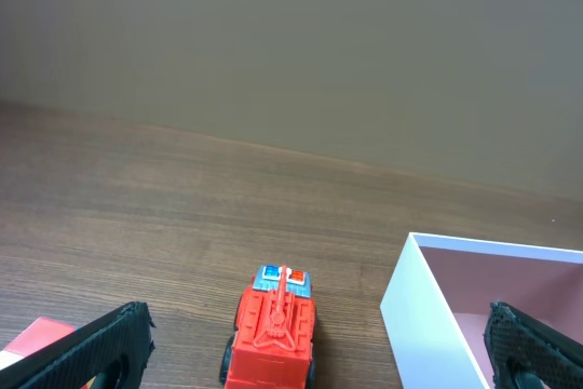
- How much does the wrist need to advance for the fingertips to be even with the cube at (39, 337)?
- 72mm
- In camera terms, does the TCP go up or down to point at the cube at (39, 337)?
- down
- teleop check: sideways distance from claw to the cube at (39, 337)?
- left 160mm
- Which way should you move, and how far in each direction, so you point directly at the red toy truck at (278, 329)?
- left 24mm; down 92mm
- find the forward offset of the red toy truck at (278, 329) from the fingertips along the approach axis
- 83mm
